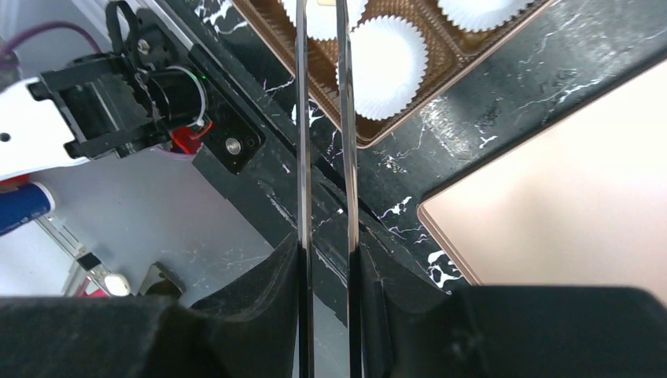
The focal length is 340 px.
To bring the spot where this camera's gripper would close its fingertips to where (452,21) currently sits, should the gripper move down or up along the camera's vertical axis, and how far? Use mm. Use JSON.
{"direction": "up", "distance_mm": 137}

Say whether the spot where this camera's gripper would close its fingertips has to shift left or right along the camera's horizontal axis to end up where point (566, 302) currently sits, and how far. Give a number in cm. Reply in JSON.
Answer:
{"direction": "right", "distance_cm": 2.5}

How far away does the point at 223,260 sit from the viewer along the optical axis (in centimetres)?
49.4

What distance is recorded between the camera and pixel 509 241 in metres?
0.312

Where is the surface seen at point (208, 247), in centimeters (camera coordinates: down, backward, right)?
(8.0, -49.6, -18.3)

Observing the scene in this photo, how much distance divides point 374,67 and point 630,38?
171 millimetres

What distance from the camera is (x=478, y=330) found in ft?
0.108

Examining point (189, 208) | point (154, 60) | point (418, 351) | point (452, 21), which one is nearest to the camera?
point (418, 351)

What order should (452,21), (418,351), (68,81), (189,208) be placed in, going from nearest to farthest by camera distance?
1. (418,351)
2. (452,21)
3. (68,81)
4. (189,208)

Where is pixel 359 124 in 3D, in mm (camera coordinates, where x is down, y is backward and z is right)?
(-57, -285, 21)

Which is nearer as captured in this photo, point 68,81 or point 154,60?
point 68,81

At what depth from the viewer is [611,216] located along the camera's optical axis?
0.271m

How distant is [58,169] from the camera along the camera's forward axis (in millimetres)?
582

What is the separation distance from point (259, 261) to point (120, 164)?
0.256 meters

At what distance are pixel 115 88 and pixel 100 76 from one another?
13 mm

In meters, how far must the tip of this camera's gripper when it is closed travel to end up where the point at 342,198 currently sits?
0.223

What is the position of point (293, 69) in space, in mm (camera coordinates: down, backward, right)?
(-96, -265, -31)

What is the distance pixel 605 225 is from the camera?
0.905 ft

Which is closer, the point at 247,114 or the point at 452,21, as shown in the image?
the point at 452,21

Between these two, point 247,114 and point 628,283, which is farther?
point 247,114

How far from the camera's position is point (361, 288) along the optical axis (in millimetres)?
109

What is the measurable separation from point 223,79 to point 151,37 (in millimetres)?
98

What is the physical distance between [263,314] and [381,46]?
0.801 ft

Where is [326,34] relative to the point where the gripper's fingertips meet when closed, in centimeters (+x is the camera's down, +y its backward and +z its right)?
(-14.6, -12.3, -0.4)

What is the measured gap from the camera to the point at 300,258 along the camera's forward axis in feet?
0.399

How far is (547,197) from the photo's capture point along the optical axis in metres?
0.284
